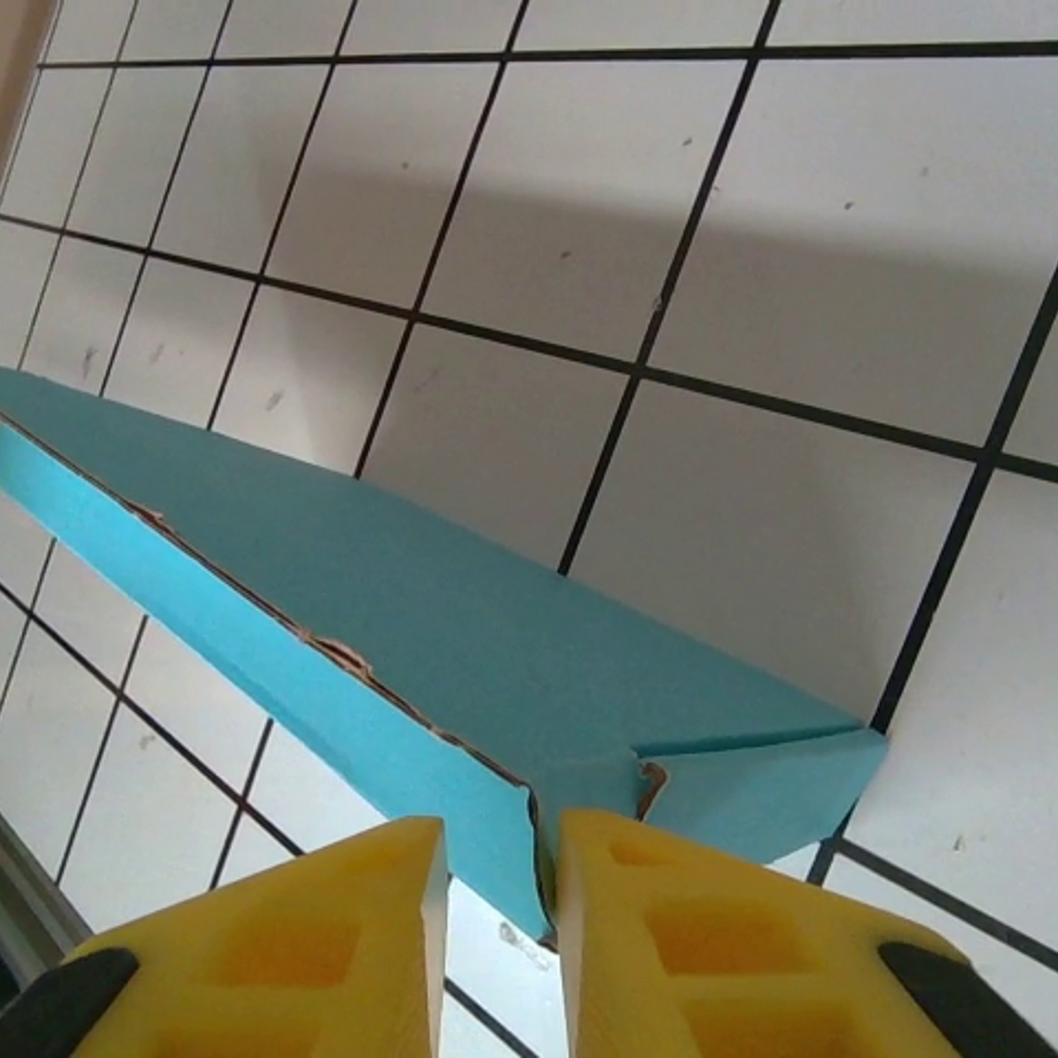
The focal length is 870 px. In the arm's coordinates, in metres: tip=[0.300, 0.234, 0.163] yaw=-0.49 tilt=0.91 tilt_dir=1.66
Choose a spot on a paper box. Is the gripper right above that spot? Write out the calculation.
Paper box: pixel (488, 695)
Where the gripper would land: (532, 854)
Offset right in the picture ≈ -0.013 m
Offset up in the picture ≈ 0.019 m
Picture right, in the arm's axes = (cos(yaw), sin(yaw)) = (cos(-0.49), sin(-0.49)) = (0.882, -0.471)
Picture up, in the arm's axes = (-sin(yaw), cos(yaw)) = (0.471, 0.882)
Move = offset right × picture right + offset up × picture up = -0.013 × (0.882, -0.471) + 0.019 × (0.471, 0.882) = (-0.003, 0.023) m
New position = tip + move = (0.300, 0.234) + (-0.003, 0.023) = (0.297, 0.257) m
Length of the move = √((-0.003)² + 0.023²) = 0.023 m
Lined up (within 0.02 m)? 0.023 ≥ 0.02, so no
